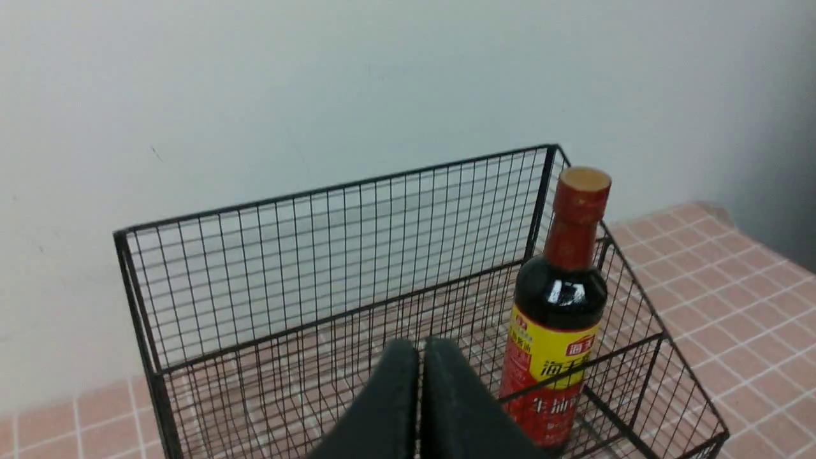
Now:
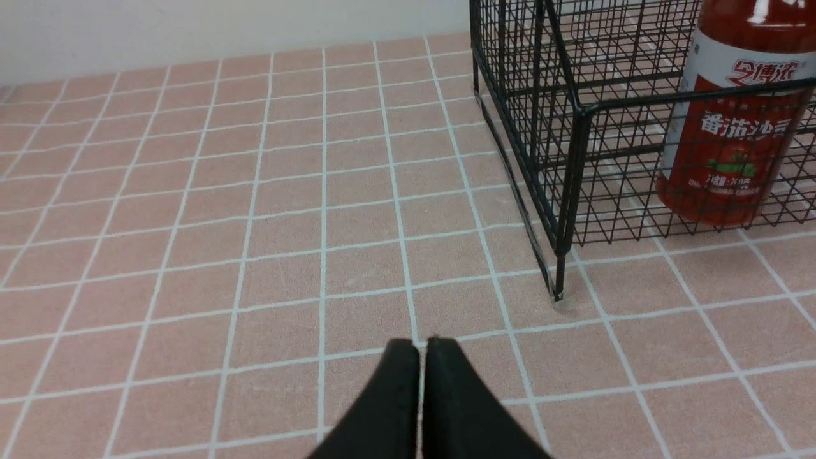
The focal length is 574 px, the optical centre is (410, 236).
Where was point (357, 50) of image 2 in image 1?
[55, 413]
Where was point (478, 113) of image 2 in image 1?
out of view
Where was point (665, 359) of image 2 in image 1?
out of view
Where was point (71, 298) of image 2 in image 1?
out of view
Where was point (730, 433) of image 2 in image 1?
out of view
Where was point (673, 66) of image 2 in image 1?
hidden
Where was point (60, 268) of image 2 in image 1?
out of view
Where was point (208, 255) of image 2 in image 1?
out of view
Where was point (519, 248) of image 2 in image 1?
out of view
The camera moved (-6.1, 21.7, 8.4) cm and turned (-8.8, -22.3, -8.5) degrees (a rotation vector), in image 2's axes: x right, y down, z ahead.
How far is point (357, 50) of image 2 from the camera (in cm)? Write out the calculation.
Match in image 1: (55, 413)
Lens distortion: small
Without the rotation = (55, 413) rotated by (8.8, 22.3, 8.5) degrees = (308, 272)
Parallax in y = 272 - 50 = 222 px
Pixels from centre = 272 - 236 = 36 px
Depth = (focal length × move down - pixels from centre × move ahead) / parallax = (574 × 21.7 - 36 × 8.4) / 222 = (12455.8 - 302.4) / 222 = 12153.4 / 222 = 54.7 cm
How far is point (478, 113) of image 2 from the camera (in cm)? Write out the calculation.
Match in image 1: out of view, so can't triangulate
Depth ≈ 45.3 cm
